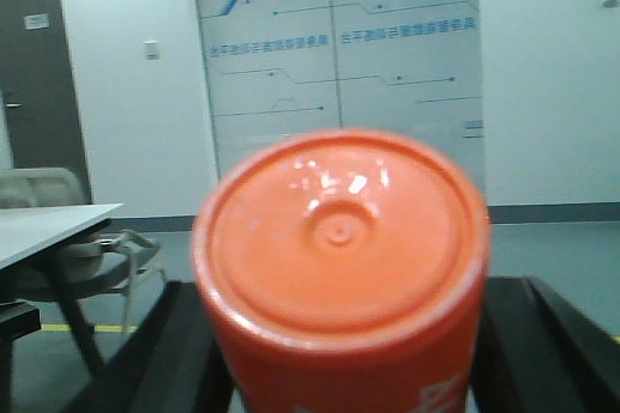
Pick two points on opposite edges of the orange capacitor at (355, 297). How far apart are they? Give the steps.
Physical span ≈ 3.9 cm
Edge pixels: (200, 297), (482, 297)
Span in the image = 482 - 200 = 282 px
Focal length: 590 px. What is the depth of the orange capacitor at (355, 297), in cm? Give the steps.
Distance from the camera = focal length × physical span / span in the image = 590 × 3.9 / 282 = 8.2 cm
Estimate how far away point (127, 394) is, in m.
0.083
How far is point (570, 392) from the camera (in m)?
0.082
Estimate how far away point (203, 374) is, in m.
0.088
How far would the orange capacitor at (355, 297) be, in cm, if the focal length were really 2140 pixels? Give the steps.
Distance from the camera = focal length × physical span / span in the image = 2140 × 3.9 / 282 = 29.6 cm
